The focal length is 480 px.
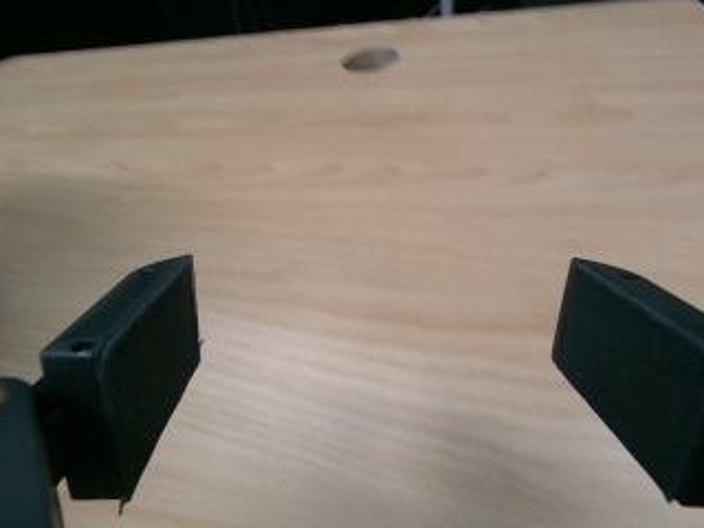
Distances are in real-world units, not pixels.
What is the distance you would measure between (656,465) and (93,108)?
1.665 ft

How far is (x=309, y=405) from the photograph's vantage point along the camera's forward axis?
18.5 centimetres

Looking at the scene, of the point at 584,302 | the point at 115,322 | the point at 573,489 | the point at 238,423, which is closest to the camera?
the point at 115,322

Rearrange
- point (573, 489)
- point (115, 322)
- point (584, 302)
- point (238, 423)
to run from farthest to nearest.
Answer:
point (238, 423) → point (573, 489) → point (584, 302) → point (115, 322)

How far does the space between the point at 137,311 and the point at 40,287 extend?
23.9cm

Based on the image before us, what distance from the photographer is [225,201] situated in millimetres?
295

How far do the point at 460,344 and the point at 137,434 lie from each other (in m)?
0.145

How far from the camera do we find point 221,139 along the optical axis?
1.168 ft

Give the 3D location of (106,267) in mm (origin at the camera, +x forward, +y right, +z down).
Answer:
(267, -141, 2)

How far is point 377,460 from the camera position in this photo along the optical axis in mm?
165

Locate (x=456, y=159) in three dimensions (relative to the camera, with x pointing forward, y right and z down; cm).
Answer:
(28.6, 6.1, -6.2)

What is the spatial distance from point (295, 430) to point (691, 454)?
5.26 inches

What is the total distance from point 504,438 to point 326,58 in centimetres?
37.2

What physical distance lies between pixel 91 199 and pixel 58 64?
1.232ft

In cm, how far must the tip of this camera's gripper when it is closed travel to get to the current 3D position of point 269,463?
9.3

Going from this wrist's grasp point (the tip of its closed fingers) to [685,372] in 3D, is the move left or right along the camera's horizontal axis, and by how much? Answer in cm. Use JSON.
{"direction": "right", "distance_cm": 4.4}

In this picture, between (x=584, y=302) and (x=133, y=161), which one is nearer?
(x=584, y=302)

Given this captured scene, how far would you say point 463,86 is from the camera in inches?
13.74

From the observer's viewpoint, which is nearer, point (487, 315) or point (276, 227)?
point (487, 315)

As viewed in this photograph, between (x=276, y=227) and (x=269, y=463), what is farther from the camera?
(x=276, y=227)

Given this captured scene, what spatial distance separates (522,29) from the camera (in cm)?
40.3

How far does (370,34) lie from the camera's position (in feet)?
1.504

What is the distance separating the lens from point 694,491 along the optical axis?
0.070 m

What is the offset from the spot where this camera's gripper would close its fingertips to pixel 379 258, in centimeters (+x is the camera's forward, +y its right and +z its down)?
(12.4, 1.0, -0.9)

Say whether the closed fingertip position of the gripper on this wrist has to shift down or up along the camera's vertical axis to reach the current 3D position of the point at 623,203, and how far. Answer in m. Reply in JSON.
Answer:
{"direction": "up", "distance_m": 0.036}

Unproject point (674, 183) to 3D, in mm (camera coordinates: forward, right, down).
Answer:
(242, 159, -40)

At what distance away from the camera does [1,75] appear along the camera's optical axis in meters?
0.592
